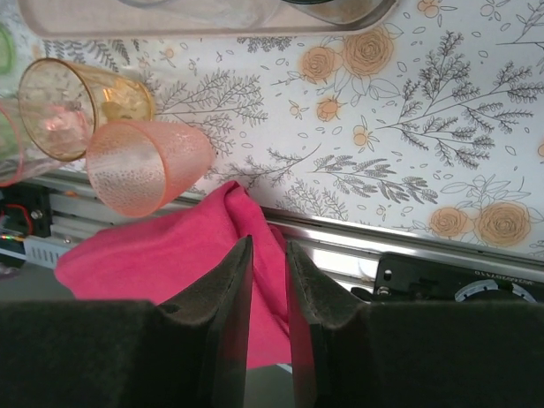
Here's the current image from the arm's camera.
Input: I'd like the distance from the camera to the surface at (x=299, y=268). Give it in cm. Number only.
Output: 10.7
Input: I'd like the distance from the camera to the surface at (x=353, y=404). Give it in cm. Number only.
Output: 3.8
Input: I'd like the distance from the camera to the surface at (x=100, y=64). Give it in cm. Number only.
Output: 36.3
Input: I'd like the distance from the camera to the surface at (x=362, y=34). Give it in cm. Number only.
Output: 27.8
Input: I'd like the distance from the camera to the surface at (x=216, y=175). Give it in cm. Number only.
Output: 35.6
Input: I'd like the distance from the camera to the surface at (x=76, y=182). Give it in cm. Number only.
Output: 42.4
